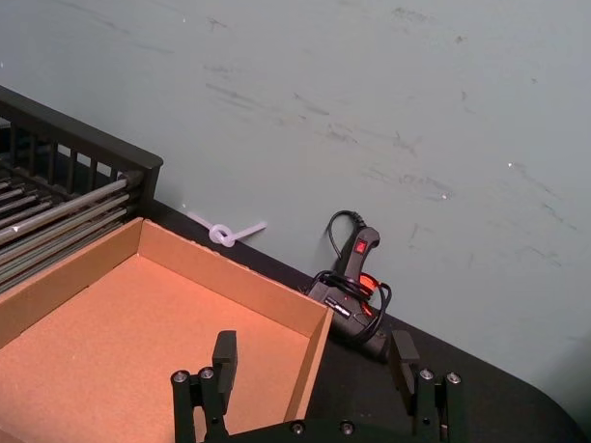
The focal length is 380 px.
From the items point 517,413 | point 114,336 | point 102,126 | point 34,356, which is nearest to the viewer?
point 34,356

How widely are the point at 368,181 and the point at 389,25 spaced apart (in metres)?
0.144

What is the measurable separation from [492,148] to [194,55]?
312 millimetres

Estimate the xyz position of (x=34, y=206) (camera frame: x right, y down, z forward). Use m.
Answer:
(-0.259, -0.015, 0.377)

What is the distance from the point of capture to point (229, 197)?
1.480ft

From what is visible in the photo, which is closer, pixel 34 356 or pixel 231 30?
pixel 34 356

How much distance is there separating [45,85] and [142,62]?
15.3 centimetres

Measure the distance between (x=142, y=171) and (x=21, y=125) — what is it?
0.437 ft

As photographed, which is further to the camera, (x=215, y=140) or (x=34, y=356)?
(x=215, y=140)

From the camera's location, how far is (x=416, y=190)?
0.378m

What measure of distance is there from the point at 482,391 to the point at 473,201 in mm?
192

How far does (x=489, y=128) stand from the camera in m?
0.338

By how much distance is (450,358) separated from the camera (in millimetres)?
403

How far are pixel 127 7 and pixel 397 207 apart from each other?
35.8 cm

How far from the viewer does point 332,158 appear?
39.4cm

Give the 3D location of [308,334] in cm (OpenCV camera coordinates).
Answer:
(1.2, 10.6, 35.6)

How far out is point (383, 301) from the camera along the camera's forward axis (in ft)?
1.179

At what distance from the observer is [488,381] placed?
0.391m

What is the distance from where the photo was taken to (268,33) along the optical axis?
0.373m

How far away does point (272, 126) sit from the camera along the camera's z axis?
404 millimetres

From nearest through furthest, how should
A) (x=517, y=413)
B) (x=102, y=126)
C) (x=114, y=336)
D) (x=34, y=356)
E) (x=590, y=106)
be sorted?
(x=34, y=356) → (x=114, y=336) → (x=590, y=106) → (x=517, y=413) → (x=102, y=126)

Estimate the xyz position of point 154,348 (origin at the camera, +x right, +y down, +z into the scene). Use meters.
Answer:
(-0.107, 0.097, 0.287)

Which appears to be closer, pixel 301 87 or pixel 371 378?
pixel 371 378
